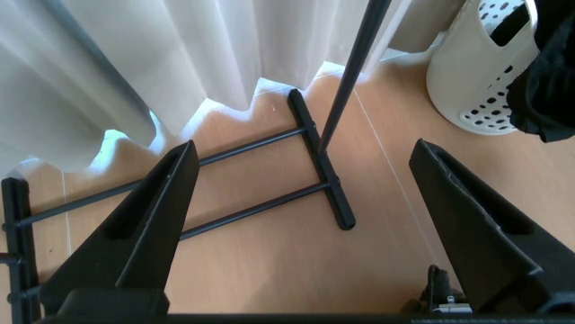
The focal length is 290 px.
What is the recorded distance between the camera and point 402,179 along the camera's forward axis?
0.796 m

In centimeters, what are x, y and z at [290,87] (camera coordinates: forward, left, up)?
(86.7, -1.8, 21.5)

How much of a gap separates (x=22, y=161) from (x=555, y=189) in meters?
1.425

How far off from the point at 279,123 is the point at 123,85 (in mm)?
408

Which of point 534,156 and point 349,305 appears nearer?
point 349,305

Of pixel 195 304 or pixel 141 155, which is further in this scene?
pixel 141 155

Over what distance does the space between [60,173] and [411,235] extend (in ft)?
3.069

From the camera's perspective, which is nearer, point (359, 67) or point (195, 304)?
point (359, 67)

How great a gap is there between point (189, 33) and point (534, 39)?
0.614m

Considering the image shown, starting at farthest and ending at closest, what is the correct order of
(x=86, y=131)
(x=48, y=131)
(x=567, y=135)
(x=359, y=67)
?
(x=86, y=131) > (x=48, y=131) > (x=567, y=135) > (x=359, y=67)

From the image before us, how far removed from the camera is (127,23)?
46.5cm

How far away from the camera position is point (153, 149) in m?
0.809

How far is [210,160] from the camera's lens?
0.785 metres

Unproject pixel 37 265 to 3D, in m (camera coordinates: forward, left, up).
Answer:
(0.701, 0.594, -0.251)

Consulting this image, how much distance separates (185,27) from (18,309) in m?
0.704

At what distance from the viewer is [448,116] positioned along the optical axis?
83.3 centimetres

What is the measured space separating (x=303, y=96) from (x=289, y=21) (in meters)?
0.280

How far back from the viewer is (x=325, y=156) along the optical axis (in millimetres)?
782

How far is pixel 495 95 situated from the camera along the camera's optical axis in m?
0.659

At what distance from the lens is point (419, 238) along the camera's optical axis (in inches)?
29.35

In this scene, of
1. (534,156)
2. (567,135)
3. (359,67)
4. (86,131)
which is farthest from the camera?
(534,156)

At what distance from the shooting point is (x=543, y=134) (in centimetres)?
55.3

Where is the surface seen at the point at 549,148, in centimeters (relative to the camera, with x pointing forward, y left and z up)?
(83.9, -76.4, 3.3)
